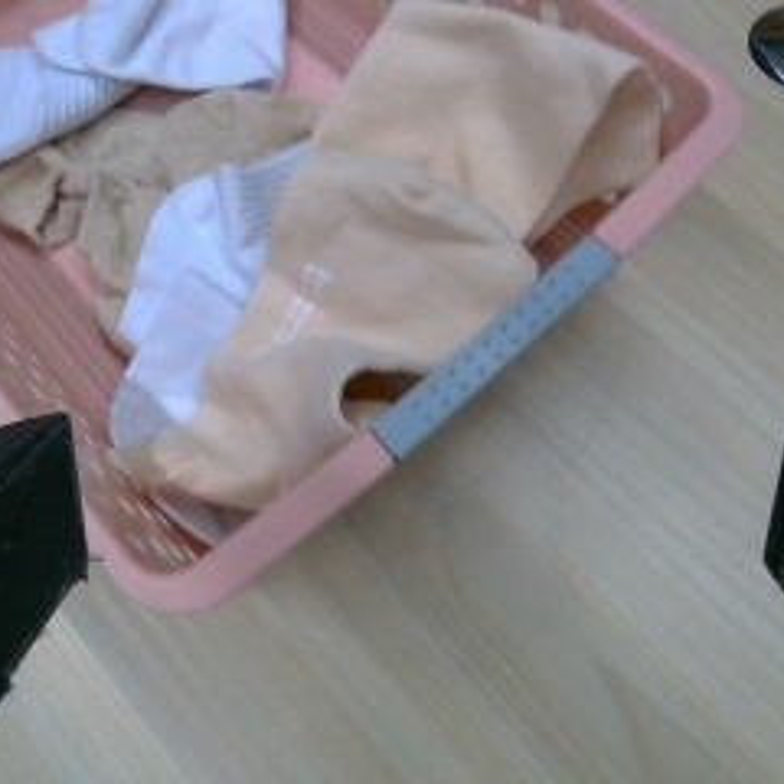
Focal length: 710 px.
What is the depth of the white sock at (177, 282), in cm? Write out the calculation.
Actual span ≈ 3.9 cm
Opposite edges: (138, 269), (242, 306)
Apparent span = √((242 - 138)² + (306 - 269)²) = 110 px
Distance from the camera = focal length · actual span / apparent span = 710 · 3.9 / 110 = 25.2 cm
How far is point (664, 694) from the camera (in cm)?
22.4
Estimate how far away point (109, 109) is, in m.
0.296
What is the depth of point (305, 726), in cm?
22.3
